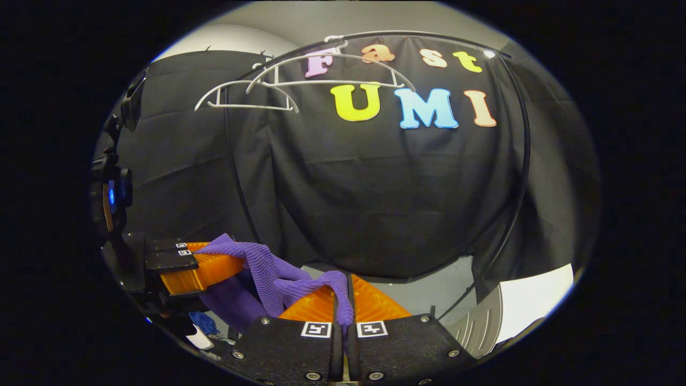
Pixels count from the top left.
For this image, is the camera closer to the point at (x=413, y=150) or not, when compared with the point at (x=333, y=176)? yes
From where the camera is, is the point at (x=430, y=219) the more distant one compared to the point at (x=356, y=267)? no
What's the depth to the point at (x=316, y=191)? Round it. Answer in a sentence. The z-distance from the camera to the point at (x=316, y=191) is 105 cm.
